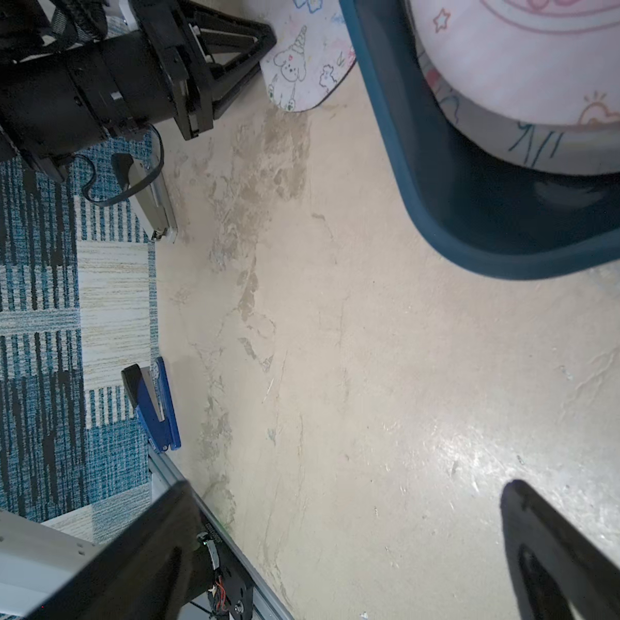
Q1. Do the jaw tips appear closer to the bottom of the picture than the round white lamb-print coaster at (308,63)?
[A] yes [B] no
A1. [A] yes

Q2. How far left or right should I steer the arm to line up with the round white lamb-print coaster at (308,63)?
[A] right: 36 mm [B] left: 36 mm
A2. [B] left: 36 mm

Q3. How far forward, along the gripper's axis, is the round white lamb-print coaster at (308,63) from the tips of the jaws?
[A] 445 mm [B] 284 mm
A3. [B] 284 mm

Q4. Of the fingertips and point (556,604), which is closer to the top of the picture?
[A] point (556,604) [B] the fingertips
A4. [B] the fingertips

